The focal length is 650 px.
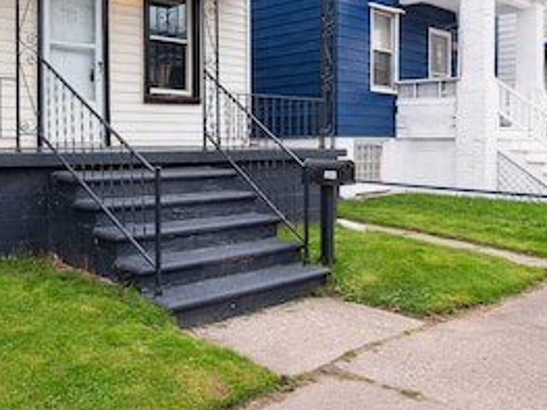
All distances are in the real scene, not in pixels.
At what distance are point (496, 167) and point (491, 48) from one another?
2.27 metres

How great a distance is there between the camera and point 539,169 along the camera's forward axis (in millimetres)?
12242

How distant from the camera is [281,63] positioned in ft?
43.8

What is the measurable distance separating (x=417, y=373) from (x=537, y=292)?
9.19ft

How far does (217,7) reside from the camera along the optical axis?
8.47 m

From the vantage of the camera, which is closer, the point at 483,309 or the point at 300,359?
the point at 300,359

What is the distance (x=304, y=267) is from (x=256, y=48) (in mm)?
8849

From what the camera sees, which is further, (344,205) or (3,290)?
(344,205)

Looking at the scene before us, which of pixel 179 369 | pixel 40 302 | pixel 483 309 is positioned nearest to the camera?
pixel 179 369

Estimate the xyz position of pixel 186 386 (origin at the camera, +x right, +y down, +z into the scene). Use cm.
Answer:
(-47, 93, 347)

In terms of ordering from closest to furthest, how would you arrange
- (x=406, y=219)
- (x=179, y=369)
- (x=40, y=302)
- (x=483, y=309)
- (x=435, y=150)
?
(x=179, y=369)
(x=40, y=302)
(x=483, y=309)
(x=406, y=219)
(x=435, y=150)

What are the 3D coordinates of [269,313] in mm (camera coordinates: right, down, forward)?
(-57, 807, 5107)

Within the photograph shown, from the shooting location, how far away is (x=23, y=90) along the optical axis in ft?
23.1

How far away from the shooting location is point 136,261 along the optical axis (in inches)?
194

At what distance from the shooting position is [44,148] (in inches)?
246

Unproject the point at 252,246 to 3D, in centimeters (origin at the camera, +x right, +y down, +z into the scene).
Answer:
(-20, 35, 573)

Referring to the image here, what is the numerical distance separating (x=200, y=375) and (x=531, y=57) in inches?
536

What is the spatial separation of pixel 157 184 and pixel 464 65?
31.6ft

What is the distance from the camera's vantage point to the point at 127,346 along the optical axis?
3856 mm

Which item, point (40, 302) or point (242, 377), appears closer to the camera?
point (242, 377)

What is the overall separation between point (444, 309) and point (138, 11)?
5.26 meters

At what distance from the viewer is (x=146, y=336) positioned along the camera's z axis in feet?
13.3

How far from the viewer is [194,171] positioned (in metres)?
6.58
